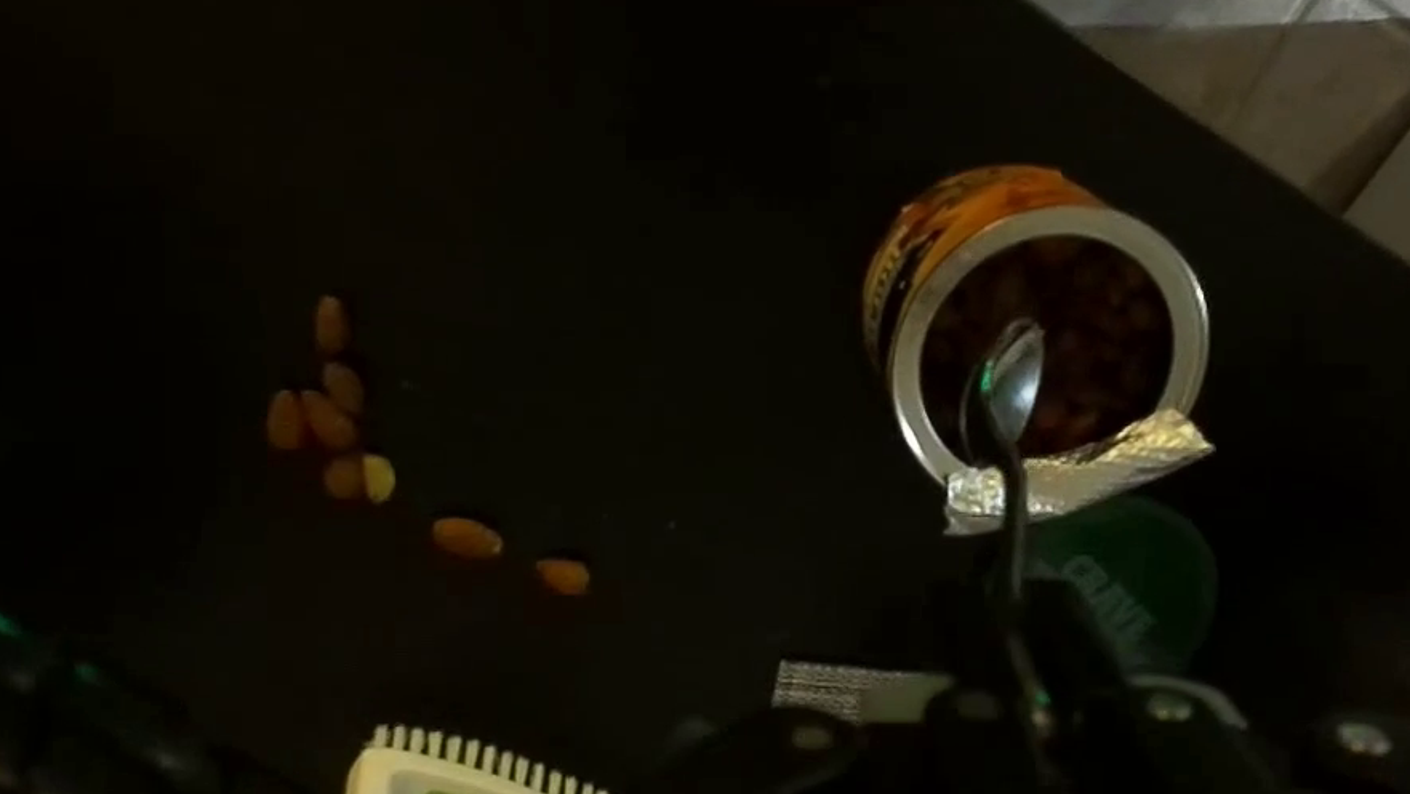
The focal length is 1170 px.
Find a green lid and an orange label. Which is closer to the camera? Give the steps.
Green lid: at (1132, 553), depth ~ 40.2 cm
Orange label: at (989, 192), depth ~ 31.6 cm
Depths: 31.6 < 40.2
Closer to the camera: orange label
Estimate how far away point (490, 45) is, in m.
0.322
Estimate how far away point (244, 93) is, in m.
0.323
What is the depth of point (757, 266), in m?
0.355
